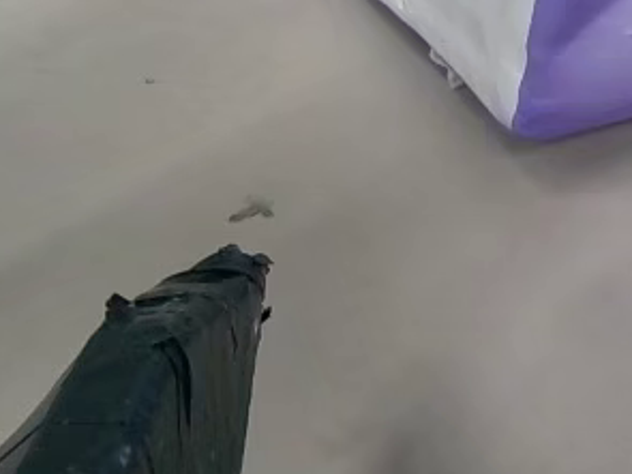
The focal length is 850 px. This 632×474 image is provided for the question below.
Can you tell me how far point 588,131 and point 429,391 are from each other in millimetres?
78

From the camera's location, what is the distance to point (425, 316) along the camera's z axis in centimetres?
14.8

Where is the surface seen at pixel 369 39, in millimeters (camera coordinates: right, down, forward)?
(13, -48, 207)

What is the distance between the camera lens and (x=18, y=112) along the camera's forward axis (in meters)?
0.197

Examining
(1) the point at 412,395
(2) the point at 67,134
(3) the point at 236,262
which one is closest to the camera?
(3) the point at 236,262

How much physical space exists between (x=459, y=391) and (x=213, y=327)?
2.62 inches

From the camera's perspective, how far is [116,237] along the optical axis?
16.8 cm

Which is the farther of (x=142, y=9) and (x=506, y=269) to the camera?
(x=142, y=9)

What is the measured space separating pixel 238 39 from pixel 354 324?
0.093 m

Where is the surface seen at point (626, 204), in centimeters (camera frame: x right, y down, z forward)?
(6.2, -0.6, 16.2)

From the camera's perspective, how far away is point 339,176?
174mm

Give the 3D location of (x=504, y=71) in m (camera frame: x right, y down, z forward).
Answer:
(0.038, -0.033, 0.166)

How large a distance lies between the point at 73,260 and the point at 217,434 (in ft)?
0.290

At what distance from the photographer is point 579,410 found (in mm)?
131

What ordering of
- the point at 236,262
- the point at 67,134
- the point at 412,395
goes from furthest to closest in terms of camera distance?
the point at 67,134 → the point at 412,395 → the point at 236,262

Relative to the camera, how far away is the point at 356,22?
21.3 centimetres

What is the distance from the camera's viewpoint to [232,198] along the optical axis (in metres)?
0.173

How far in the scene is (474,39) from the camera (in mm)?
173

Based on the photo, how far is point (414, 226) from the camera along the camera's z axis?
163 mm

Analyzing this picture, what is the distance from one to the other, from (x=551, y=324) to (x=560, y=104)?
0.160 feet

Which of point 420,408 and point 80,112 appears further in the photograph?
point 80,112

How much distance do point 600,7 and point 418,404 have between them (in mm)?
79
